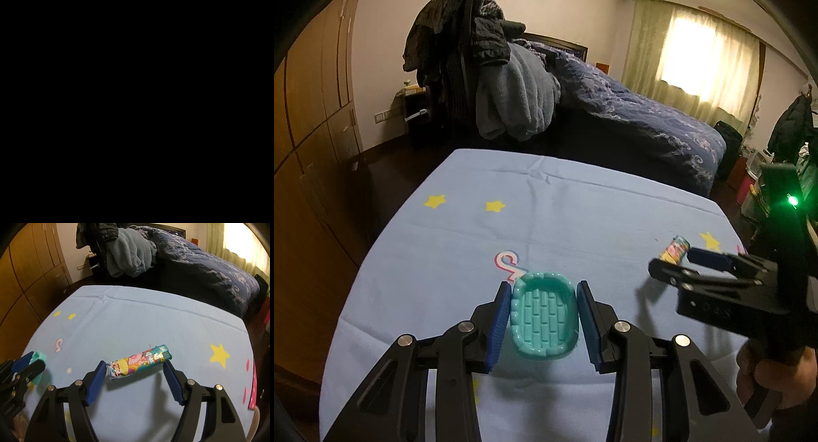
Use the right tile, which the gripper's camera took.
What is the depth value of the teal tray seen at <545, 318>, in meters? About 0.109 meters
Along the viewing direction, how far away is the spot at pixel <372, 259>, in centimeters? About 16.2 centimeters
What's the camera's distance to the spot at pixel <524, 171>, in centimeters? About 30.2 centimeters
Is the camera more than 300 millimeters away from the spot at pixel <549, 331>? Nope
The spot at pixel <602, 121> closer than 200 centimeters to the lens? Yep
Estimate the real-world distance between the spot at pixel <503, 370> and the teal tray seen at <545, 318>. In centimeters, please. About 5.7 centimeters
